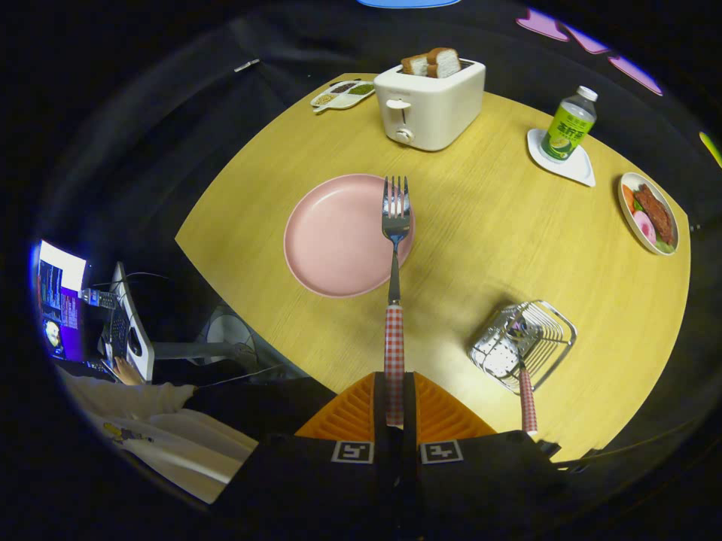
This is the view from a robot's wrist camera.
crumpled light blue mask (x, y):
Not in this picture
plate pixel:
column 331, row 236
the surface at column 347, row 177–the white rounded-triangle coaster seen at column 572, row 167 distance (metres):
0.413
